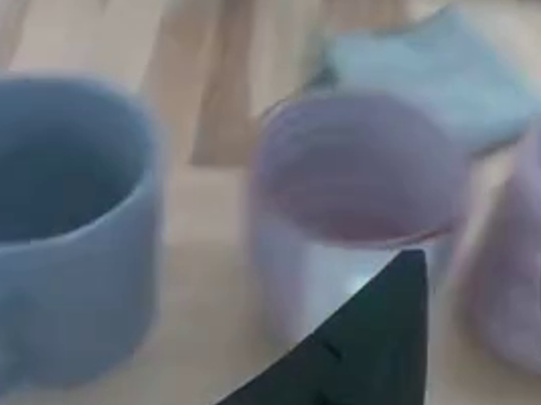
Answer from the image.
**Question:** Which sits in front relative to the camera, point (96, 110) or point (57, 7)?
**Answer:** point (96, 110)

**Question:** Find the distance between point (290, 90) and the camera. [centimetres] Roughly is fine. Write numbers in words.
**Answer:** fifty centimetres

**Question:** At what distance from the camera does point (456, 227) appear? [centimetres] Roughly is fine. Write numbers in words.
**Answer:** twenty-two centimetres

